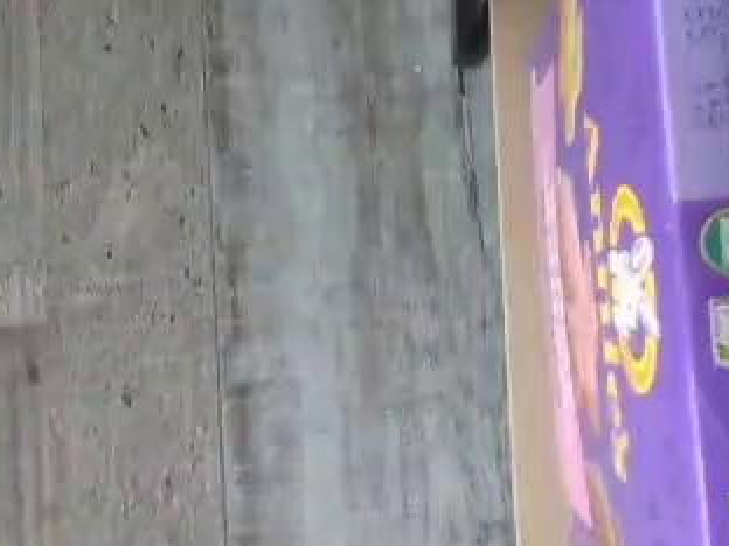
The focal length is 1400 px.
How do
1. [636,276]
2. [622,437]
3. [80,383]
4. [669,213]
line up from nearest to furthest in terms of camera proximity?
[669,213] → [636,276] → [622,437] → [80,383]

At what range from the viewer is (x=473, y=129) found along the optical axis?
0.477 meters

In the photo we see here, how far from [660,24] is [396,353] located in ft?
0.913

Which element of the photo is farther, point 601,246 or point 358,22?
point 358,22

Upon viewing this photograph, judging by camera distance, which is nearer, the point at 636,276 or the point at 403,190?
the point at 636,276

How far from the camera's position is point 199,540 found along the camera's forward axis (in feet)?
1.528

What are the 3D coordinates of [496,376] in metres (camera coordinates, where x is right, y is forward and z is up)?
(0.044, 0.473, -0.034)

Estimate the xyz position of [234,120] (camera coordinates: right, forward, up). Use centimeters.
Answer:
(-4.4, 47.5, 5.2)

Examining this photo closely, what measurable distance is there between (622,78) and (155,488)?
0.283 m

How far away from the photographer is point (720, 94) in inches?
7.90

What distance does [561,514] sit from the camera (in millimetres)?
400

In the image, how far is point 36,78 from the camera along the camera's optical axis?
47.4 centimetres

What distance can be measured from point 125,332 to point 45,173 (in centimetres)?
6.0

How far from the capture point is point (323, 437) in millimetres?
469

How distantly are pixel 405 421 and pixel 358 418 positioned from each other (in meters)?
0.016

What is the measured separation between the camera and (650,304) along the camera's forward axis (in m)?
0.218

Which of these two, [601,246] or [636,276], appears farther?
[601,246]

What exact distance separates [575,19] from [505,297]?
140mm

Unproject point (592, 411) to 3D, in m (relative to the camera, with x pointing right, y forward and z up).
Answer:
(0.046, 0.291, -0.028)

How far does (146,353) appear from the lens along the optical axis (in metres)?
0.469

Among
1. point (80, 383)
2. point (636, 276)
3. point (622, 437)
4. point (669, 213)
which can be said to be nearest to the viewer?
point (669, 213)

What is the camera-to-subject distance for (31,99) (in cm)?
47.3

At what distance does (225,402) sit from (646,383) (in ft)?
0.849
